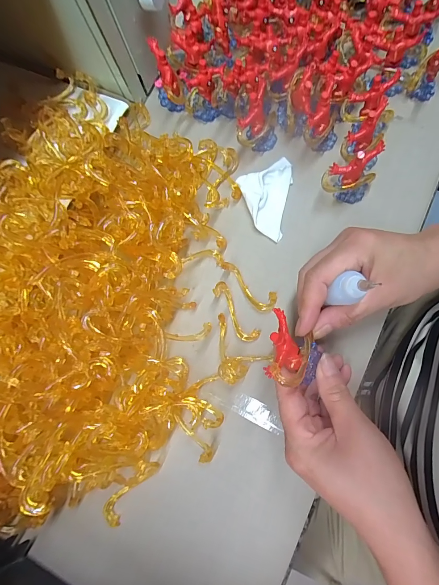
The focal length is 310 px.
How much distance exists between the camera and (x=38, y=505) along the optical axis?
219mm

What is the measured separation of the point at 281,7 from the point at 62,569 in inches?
21.48

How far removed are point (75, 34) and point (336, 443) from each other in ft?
1.330

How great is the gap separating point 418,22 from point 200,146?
0.830ft

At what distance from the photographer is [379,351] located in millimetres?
314

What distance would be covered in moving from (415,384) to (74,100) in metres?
0.436

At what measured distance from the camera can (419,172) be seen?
29.4 centimetres

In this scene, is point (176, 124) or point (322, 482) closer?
point (322, 482)

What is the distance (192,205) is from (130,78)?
14.9 cm

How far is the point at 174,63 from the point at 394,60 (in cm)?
22.8

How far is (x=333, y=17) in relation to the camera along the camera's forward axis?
1.050 ft

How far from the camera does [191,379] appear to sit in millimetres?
267

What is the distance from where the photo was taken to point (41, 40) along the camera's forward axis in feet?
1.155

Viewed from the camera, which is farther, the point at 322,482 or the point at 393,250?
the point at 393,250

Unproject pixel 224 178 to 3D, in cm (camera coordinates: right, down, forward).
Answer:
(1.2, -11.1, 32.1)

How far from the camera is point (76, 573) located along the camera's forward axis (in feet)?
0.784

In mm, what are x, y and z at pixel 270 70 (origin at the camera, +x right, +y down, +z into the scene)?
(57, -215, 317)

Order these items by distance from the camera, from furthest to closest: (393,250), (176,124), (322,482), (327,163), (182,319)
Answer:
(176,124), (327,163), (182,319), (393,250), (322,482)

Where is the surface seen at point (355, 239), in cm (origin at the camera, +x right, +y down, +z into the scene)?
(9.9, -3.6, 20.8)

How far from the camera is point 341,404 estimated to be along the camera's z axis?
0.645 ft

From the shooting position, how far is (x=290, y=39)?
32.1 cm

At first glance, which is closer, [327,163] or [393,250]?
[393,250]

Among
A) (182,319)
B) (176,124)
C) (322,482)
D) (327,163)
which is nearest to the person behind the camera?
(322,482)
